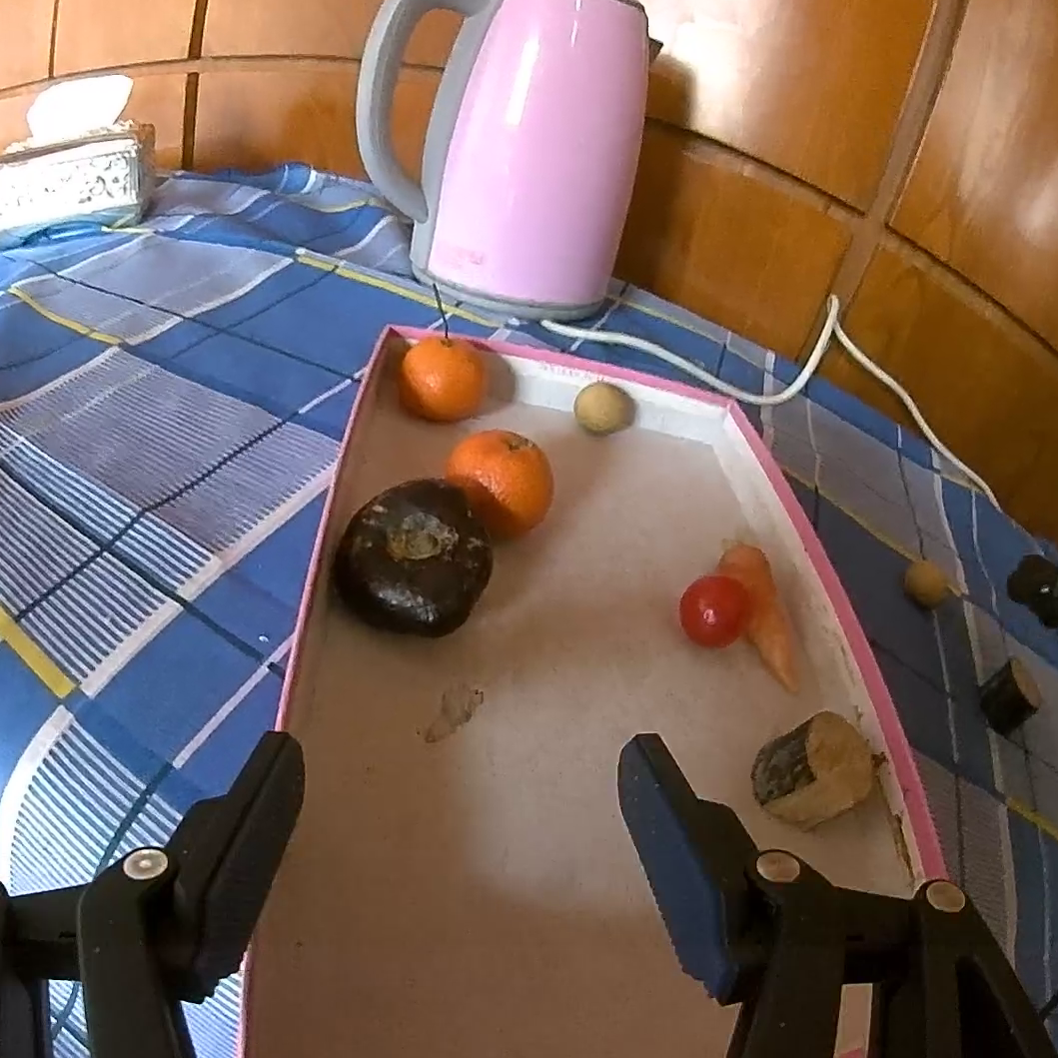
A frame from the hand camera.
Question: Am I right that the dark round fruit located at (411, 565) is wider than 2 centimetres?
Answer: yes

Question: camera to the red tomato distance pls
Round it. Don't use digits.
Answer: twenty centimetres

